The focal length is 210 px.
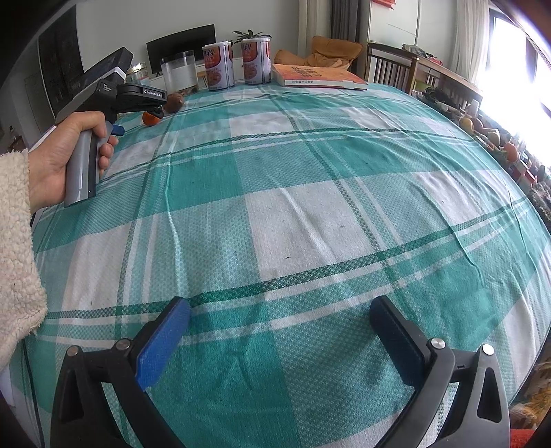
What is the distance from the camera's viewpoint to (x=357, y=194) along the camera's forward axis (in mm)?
163

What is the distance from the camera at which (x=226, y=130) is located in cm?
23.6

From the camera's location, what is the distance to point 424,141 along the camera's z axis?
0.236 metres

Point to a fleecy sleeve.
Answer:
[16, 248]

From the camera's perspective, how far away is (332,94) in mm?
336

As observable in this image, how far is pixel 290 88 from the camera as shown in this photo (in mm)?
357

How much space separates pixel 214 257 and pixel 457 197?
24.2 centimetres

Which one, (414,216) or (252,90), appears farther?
(252,90)

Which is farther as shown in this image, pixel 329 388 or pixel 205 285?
pixel 205 285

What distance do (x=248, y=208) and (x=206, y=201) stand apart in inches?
1.42

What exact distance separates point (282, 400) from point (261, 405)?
0.010 metres

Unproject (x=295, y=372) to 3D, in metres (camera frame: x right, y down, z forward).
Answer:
(0.008, 0.066, 0.088)

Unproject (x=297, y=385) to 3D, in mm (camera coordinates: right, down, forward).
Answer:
(9, 72, 84)

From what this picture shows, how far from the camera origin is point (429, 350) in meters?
0.056

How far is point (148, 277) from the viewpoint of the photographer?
11.8 cm

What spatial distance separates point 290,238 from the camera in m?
0.137

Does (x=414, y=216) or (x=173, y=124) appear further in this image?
(x=173, y=124)

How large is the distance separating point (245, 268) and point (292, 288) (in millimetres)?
30
